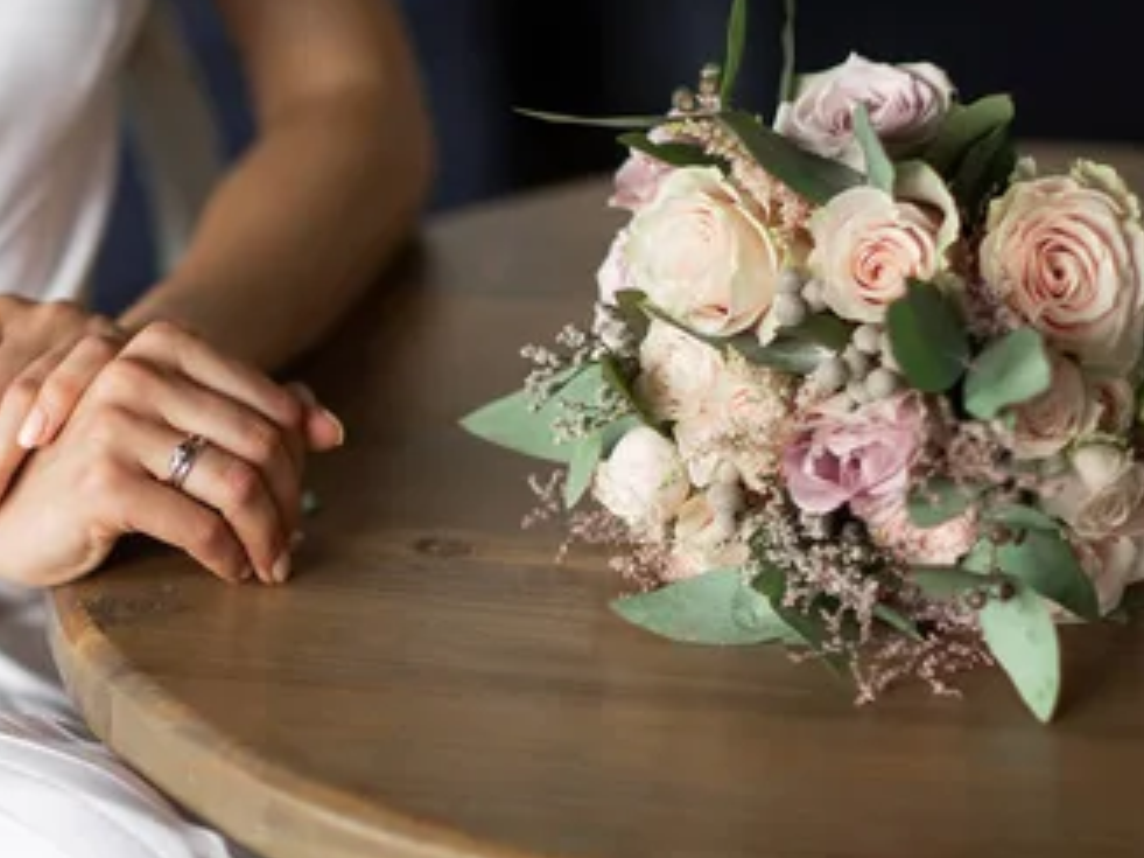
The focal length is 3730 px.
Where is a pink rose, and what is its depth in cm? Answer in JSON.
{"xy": [1075, 264], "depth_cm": 129.7}
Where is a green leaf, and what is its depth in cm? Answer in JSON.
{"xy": [736, 12], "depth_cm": 134.4}
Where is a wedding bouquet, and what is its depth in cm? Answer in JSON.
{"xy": [872, 383], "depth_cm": 129.0}
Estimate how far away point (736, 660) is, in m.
1.36
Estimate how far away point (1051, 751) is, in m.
1.29
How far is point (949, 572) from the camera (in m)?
1.30
